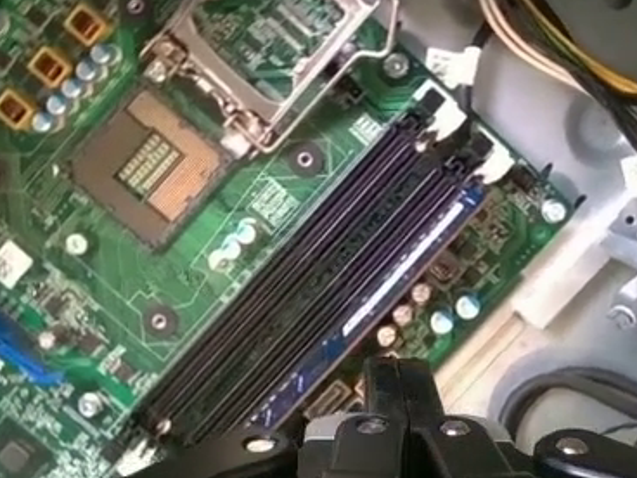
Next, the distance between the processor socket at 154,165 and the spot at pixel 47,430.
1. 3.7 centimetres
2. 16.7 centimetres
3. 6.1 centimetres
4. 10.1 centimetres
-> 4.
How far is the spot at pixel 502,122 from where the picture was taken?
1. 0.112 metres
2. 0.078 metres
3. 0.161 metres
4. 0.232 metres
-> 4.
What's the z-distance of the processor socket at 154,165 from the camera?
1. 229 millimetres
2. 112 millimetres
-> 1.
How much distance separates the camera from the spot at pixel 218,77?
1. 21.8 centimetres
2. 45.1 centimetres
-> 1.
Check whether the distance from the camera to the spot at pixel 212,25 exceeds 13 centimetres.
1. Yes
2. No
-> 1.
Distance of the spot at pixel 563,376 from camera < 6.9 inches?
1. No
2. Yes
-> 1.
